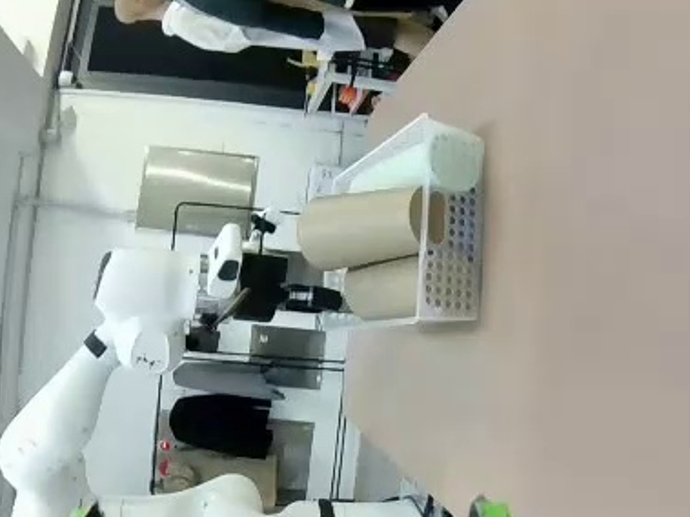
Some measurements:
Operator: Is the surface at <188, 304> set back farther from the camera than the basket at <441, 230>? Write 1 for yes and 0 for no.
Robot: 1
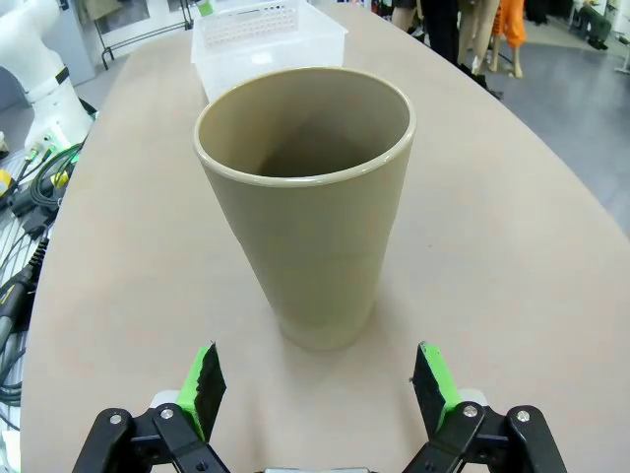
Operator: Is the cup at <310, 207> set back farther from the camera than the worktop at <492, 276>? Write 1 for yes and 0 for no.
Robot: 0
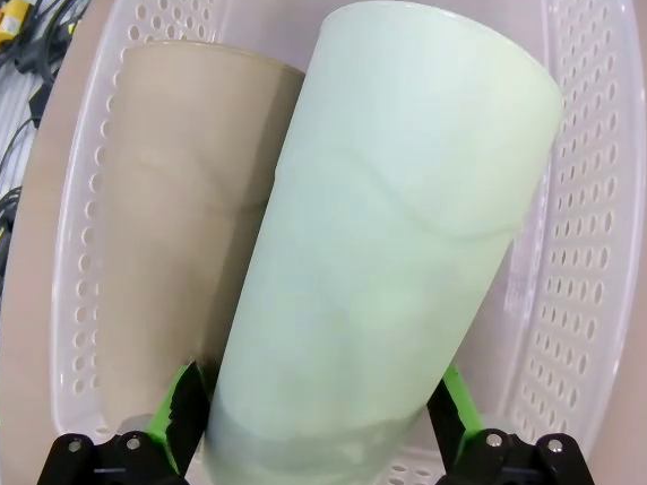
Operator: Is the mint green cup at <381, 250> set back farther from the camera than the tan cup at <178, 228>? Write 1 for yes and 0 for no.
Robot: 0
